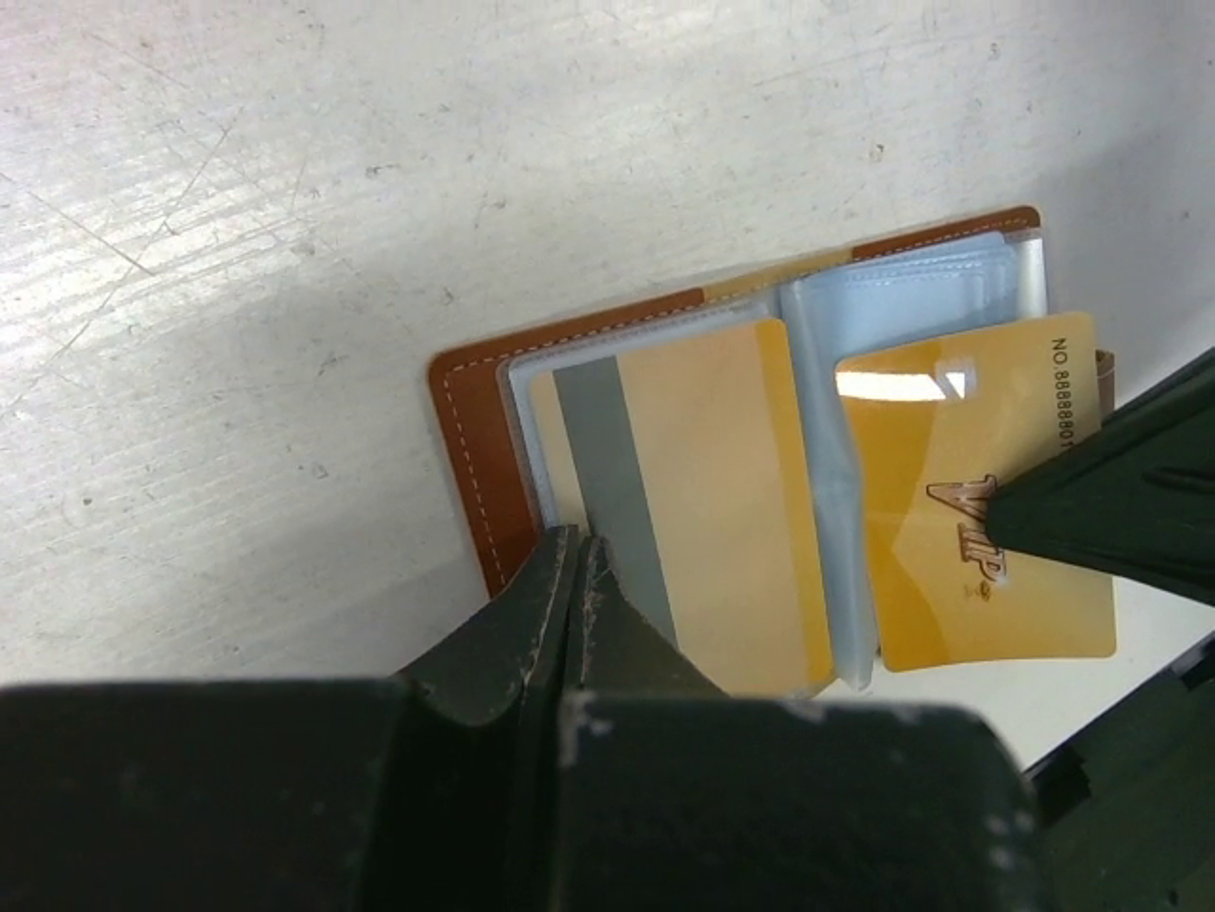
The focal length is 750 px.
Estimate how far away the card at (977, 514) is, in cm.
18.2
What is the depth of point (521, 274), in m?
0.14
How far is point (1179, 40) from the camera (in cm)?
20.2
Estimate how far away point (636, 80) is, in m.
0.15
